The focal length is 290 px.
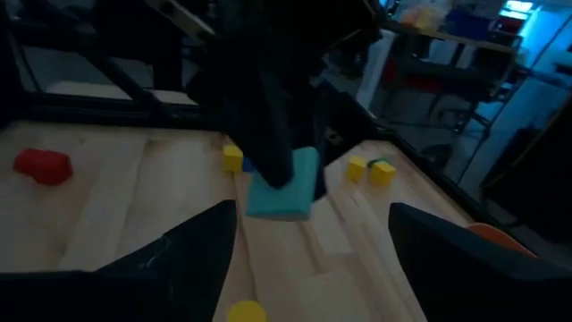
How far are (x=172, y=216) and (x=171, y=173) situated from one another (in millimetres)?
94

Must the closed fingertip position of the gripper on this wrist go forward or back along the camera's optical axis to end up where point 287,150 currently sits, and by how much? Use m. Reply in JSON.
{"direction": "forward", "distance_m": 0.024}

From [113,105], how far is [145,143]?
0.412ft

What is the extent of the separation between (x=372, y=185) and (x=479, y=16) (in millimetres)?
3466

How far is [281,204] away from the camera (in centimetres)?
12.7

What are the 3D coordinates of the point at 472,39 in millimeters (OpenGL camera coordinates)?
(1982, 1342, -3114)

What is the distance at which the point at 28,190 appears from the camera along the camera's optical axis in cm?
35.3

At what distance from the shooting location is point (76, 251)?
0.297m

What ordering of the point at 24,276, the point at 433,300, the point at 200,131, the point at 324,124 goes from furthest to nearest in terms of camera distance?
the point at 200,131
the point at 324,124
the point at 433,300
the point at 24,276

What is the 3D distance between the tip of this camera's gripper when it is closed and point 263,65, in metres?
0.082

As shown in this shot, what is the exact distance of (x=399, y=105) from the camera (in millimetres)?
3403

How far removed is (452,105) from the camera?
11.608 ft

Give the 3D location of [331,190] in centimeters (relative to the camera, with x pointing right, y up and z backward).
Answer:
(6.9, -4.4, -48.2)

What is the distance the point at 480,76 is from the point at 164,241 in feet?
13.763

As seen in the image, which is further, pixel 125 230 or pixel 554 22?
pixel 554 22

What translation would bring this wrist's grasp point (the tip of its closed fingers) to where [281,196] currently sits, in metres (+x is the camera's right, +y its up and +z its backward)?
(-0.014, 0.004, -0.019)

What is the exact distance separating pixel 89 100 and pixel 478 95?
3996mm

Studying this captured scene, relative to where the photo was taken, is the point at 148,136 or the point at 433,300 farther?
the point at 148,136

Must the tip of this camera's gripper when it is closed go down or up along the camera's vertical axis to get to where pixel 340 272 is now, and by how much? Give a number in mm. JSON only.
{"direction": "down", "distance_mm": 110}

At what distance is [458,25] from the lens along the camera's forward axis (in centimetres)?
298.5

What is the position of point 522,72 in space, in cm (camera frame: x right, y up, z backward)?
(254.7, 100.2, -314.1)

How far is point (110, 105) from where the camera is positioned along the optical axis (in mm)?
538

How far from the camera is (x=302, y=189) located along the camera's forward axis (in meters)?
0.126

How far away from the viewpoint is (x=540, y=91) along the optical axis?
2.855m

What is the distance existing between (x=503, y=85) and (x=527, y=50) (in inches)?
15.68

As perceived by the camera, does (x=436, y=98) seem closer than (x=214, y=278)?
No

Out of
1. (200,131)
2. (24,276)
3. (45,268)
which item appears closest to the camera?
(24,276)
